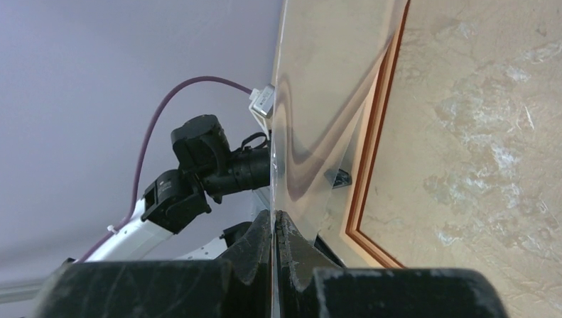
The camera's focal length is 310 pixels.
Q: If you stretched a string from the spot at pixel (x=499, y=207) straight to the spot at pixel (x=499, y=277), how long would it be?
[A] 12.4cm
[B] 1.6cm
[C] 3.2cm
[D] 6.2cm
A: [D]
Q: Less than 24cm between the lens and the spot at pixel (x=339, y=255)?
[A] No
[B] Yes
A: [A]
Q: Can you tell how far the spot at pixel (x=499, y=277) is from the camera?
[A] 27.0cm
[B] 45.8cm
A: [A]
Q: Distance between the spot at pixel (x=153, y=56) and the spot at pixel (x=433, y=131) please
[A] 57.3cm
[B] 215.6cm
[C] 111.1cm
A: [A]
